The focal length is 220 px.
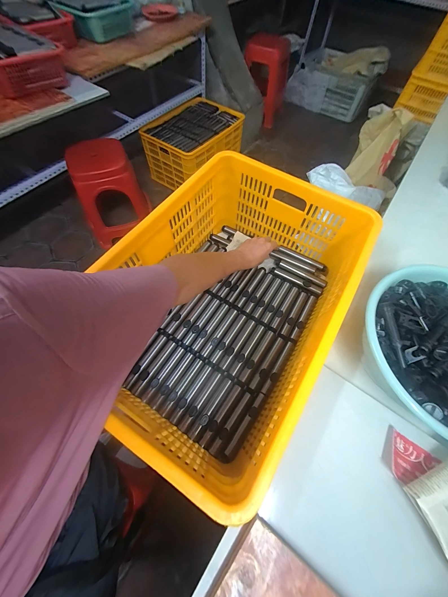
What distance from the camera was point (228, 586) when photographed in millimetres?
265

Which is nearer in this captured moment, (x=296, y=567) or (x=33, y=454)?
(x=33, y=454)

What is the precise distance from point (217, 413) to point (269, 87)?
2.362 m

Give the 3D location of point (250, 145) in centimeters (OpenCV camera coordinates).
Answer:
(22.0, -129.5, 187.3)

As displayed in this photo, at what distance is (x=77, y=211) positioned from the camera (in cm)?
142.2

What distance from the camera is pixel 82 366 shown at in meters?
0.228

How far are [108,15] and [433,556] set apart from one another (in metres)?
1.955

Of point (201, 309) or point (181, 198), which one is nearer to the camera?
point (181, 198)

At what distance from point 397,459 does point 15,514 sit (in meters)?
0.490

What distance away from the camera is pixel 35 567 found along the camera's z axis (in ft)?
0.925

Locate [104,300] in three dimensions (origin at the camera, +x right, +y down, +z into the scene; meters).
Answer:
(-0.129, 0.002, 0.238)

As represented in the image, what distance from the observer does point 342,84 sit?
1.895 m

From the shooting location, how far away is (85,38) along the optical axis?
1.031 metres

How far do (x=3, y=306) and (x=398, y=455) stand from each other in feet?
1.723

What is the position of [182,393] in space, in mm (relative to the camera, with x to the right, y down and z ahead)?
(-92, 211, 495)

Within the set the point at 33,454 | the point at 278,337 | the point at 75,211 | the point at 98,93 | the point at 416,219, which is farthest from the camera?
the point at 75,211

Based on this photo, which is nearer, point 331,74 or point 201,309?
point 201,309

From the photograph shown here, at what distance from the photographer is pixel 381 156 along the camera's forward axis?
3.763 feet

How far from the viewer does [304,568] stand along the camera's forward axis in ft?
0.923

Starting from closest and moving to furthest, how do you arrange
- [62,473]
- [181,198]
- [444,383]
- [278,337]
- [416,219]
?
[62,473] → [444,383] → [181,198] → [278,337] → [416,219]

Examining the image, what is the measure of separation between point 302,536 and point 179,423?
27.0 cm

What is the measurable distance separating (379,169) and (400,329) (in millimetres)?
1154

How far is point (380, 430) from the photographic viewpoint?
1.198 ft
